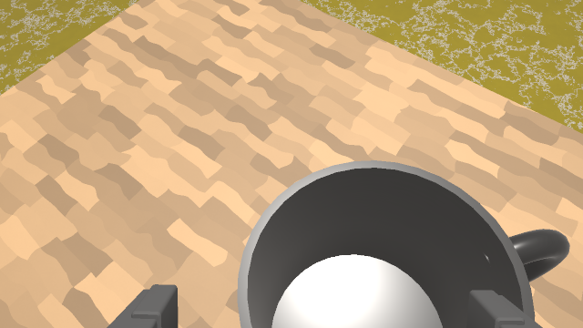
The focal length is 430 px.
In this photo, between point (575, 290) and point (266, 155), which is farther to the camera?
point (266, 155)

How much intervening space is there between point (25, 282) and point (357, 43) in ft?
0.822

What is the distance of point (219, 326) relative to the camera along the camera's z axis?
0.207 m

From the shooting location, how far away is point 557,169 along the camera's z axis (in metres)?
0.245

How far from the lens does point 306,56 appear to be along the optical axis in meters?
0.303

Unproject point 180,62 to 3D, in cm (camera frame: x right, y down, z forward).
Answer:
(-7.8, -7.2, 30.5)

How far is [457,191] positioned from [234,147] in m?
0.152

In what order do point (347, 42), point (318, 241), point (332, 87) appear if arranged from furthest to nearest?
point (347, 42), point (332, 87), point (318, 241)

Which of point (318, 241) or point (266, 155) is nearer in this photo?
point (318, 241)

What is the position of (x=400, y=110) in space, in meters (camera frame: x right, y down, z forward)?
(0.069, -0.034, 0.273)

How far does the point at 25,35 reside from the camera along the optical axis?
173.0 cm

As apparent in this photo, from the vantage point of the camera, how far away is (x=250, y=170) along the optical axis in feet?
0.832

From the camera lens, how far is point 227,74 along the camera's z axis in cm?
29.6

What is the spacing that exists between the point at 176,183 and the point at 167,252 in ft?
0.139

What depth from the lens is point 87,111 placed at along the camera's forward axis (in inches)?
11.17

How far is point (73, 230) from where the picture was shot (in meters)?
0.238

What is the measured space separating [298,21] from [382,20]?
4.861ft
